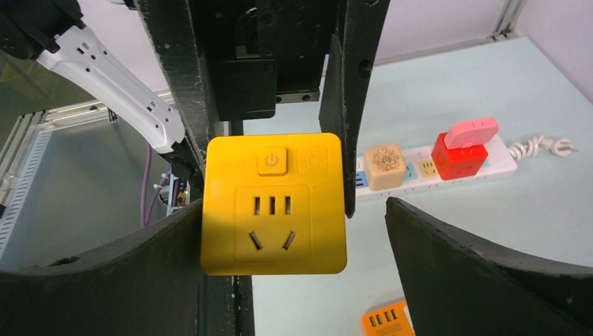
### Estimate the offset from the camera to the yellow cube socket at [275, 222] in centimetres, expressed along x right, y down, z forward.
(-0.9, 2.1, 11.9)

